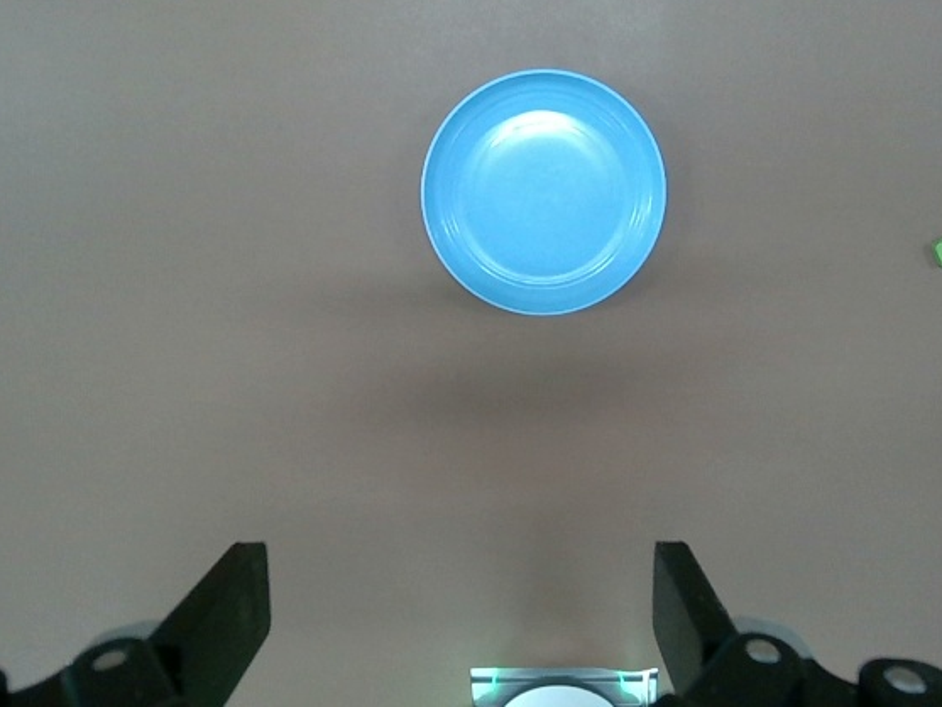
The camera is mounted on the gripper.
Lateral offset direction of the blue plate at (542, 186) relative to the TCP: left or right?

right

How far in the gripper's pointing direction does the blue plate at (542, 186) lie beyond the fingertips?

39.3 centimetres

